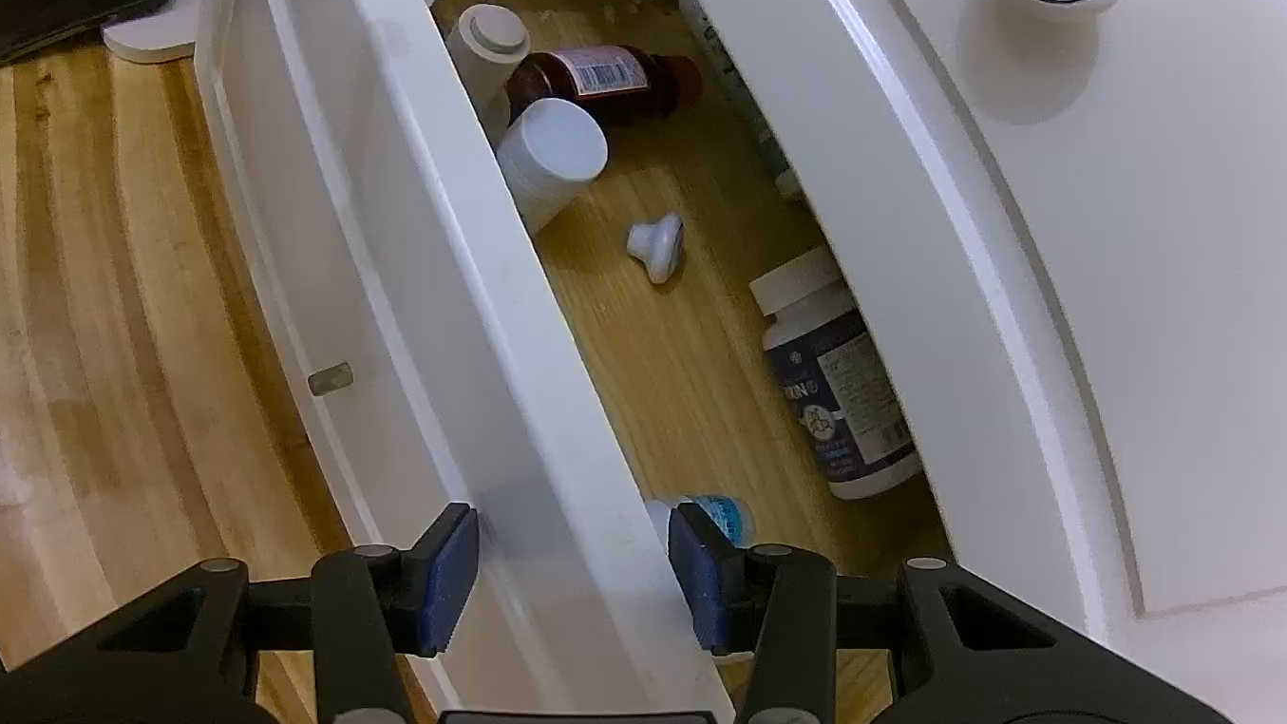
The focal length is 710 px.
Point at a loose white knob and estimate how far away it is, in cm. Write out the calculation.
Position in the image: (657, 244)
Edges: (654, 221), (654, 285)
Apparent size = 285 − 221 = 64 px
Physical size ≈ 2.7 cm
Depth = focal length × physical size / apparent size = 710 × 2.7 / 64 = 30.0 cm
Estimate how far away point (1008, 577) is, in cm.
15.3
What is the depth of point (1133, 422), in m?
0.120
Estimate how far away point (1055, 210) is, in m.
0.124
